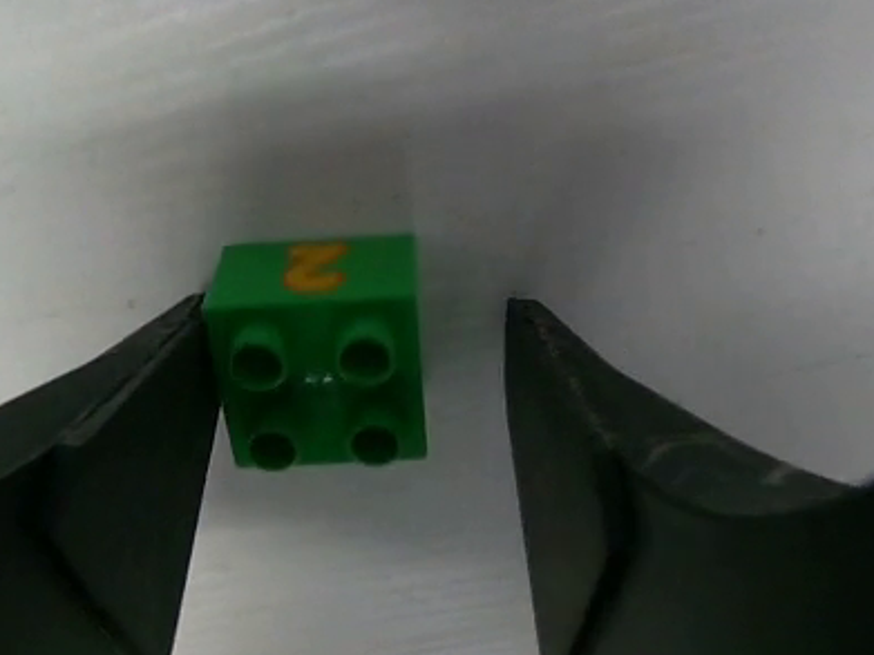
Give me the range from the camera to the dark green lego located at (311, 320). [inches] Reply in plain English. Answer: It's roughly 5.0 in from the lens.
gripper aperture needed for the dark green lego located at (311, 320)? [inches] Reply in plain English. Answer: Around 1.2 in, I'd say.
